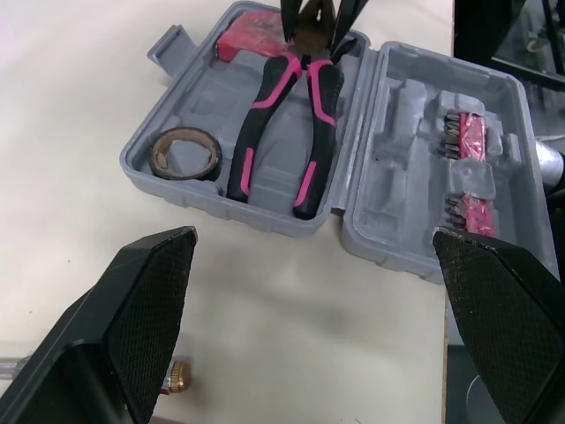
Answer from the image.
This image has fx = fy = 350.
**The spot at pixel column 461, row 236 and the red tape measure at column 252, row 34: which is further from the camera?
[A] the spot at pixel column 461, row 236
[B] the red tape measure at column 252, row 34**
[B] the red tape measure at column 252, row 34

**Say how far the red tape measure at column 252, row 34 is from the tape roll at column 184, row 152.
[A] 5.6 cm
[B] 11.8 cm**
[B] 11.8 cm

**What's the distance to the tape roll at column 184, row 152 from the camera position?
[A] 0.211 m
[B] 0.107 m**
[A] 0.211 m

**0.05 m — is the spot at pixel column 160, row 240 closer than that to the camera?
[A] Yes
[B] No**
[B] No

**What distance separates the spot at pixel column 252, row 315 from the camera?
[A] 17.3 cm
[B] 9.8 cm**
[A] 17.3 cm

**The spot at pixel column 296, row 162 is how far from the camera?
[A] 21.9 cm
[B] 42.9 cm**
[A] 21.9 cm

